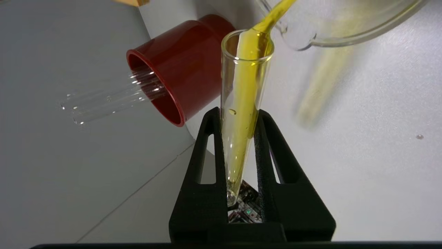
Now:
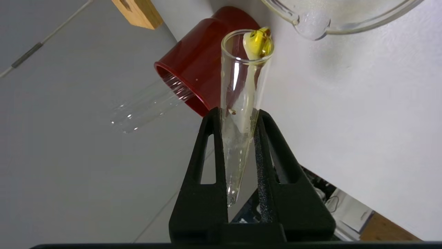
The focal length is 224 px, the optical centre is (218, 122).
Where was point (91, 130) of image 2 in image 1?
[33, 119]
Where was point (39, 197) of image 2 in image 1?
out of view
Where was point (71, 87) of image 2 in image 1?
[18, 64]
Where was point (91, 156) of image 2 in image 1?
[26, 148]
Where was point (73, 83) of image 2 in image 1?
[23, 60]
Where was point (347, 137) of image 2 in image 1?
[306, 161]
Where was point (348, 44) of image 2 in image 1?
[321, 68]
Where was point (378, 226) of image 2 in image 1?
out of view
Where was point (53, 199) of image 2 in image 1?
out of view
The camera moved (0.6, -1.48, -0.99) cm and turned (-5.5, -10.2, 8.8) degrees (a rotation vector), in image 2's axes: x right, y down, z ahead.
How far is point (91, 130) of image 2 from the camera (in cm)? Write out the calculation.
In image 1: (33, 119)
Lens distortion: small
Without the rotation = (33, 119) rotated by (5.5, 10.2, -8.8) degrees = (92, 121)
Disparity in y = 121 - 130 = -9 px, too small to triangulate
Depth ≈ 37.7 cm
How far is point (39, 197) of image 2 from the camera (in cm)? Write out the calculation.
In image 1: out of view, so can't triangulate
Depth ≈ 36.3 cm
